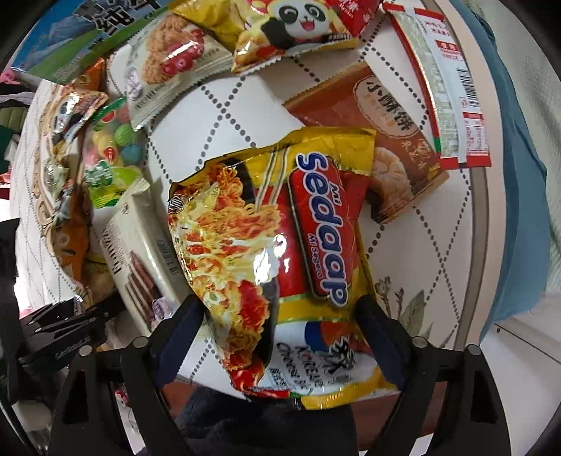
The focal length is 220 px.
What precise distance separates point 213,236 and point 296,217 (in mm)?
37

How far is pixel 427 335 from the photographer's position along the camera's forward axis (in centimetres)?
12.8

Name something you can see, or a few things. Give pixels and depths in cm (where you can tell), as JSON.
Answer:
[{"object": "panda bag", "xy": [290, 25]}, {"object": "red-and-white packet", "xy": [445, 87]}, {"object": "printed cardboard box", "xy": [70, 42]}, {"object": "brown pastry packet", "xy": [396, 140], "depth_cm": 10.7}, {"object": "yellow Sedaap noodle packet", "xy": [274, 238], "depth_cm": 8.6}, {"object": "blue cloth", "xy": [518, 175]}]

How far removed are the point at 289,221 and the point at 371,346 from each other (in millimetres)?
65

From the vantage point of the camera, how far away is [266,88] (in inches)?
4.56

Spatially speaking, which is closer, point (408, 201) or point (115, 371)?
point (115, 371)

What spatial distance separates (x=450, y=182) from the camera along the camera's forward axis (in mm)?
112

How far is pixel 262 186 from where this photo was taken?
0.089 meters

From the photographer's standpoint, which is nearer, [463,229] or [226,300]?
[226,300]

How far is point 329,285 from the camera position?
8.4 centimetres

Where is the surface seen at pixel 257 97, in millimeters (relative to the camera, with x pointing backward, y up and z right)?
(-118, 90, -14)

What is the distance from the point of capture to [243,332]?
0.287ft

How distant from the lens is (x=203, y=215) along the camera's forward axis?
94 millimetres

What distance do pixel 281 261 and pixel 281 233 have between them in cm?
1.1

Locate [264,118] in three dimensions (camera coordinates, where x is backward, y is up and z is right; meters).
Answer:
(-0.120, 0.074, -0.009)

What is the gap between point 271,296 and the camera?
0.277 ft

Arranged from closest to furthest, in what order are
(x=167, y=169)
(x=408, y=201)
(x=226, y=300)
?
(x=226, y=300)
(x=408, y=201)
(x=167, y=169)

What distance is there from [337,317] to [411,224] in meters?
0.079
